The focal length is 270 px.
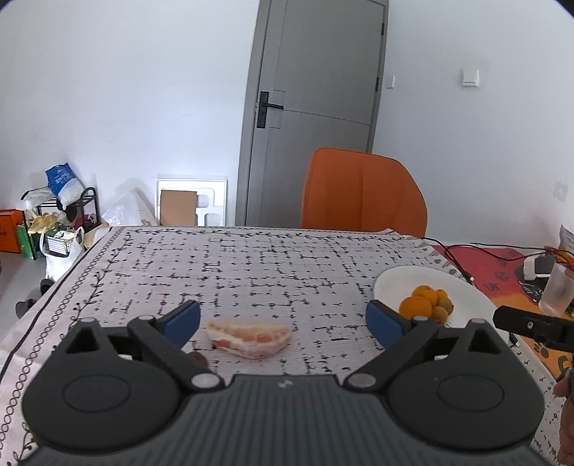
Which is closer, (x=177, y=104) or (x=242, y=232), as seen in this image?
(x=242, y=232)

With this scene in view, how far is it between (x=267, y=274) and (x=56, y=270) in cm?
154.6

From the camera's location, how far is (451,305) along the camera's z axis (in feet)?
1.000

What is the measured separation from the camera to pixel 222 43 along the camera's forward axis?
1.249 metres

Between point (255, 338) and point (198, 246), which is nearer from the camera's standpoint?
point (255, 338)

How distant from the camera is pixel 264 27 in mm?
1233

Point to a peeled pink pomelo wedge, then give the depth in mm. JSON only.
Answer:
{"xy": [249, 339], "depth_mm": 239}

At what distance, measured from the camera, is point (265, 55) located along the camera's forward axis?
1.318m

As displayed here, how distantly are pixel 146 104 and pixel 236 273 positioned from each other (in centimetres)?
150.7

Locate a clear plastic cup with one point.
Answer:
(556,292)

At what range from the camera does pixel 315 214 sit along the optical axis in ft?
2.315

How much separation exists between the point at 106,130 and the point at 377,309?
1839 mm

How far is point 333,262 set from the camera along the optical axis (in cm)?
42.7

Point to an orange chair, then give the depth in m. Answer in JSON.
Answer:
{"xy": [362, 191], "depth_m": 0.831}

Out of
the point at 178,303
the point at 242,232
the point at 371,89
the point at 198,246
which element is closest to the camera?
the point at 178,303

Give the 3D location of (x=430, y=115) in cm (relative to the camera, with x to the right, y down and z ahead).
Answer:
(73.2, -62.3, 109.7)

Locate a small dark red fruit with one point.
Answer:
[198,357]

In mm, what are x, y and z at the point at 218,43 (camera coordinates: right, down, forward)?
(-399, -1172, 1240)

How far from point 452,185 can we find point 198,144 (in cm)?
140.5

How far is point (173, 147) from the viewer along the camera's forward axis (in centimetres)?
147.5

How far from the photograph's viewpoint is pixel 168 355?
68mm
